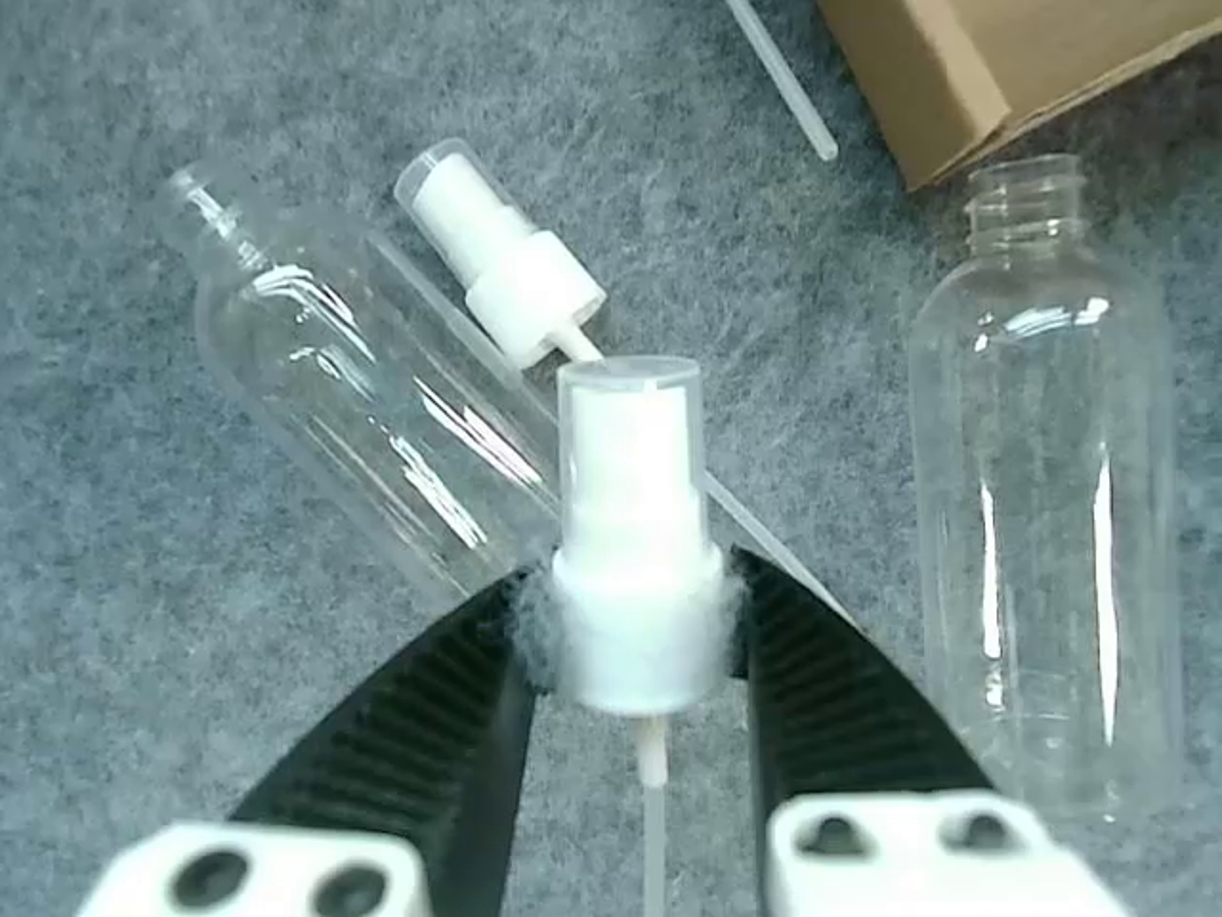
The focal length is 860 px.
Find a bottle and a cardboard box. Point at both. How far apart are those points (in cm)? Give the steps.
Bottle: pixel (1041, 342), depth ≈ 17.1 cm
Cardboard box: pixel (957, 75), depth ≈ 12.6 cm
Gap in the image plane ≈ 4.8 cm
Depth gap = 17.1 - 12.6 = 4.5 cm
Distance = sqrt(gap in the image plane^2 + depth gap^2) = sqrt(4.8^2 + 4.5^2) = 6.6 cm
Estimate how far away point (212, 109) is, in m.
0.178
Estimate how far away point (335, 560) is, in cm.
19.0
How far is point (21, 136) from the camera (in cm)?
18.2
